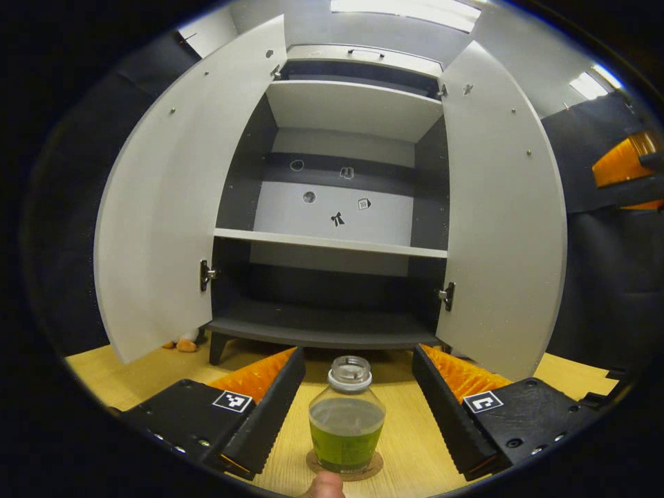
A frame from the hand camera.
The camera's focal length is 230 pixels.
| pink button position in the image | not in view |
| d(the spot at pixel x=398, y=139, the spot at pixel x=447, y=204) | 0.394 metres |
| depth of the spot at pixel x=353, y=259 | 0.648 metres |
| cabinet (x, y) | x=334, y=207 |
